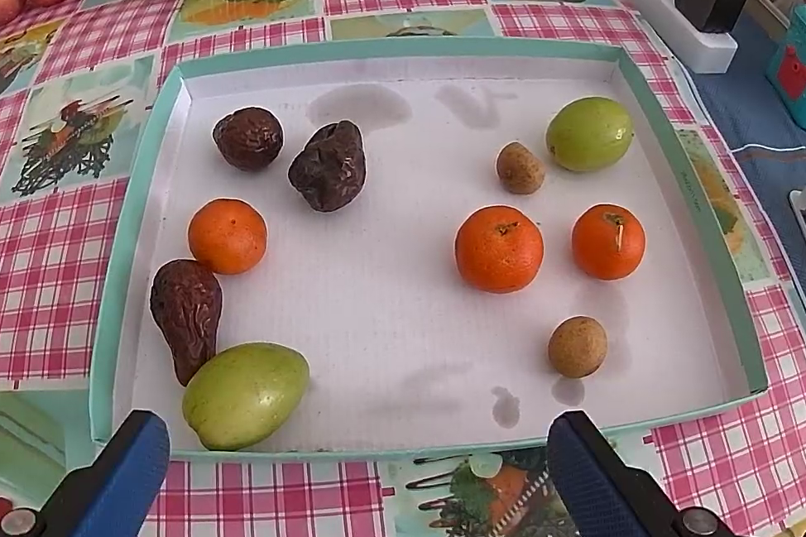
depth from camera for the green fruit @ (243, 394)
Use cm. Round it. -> Approximately 18 centimeters.
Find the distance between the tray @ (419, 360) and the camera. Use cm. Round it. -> Approximately 22 centimeters.
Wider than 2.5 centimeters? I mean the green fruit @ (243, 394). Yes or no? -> Yes.
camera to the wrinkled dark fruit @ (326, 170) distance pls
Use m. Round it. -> Approximately 0.23 meters.
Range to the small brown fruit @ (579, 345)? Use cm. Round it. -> Approximately 19 centimeters.
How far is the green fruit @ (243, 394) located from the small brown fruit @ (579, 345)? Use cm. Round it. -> Approximately 13 centimeters.
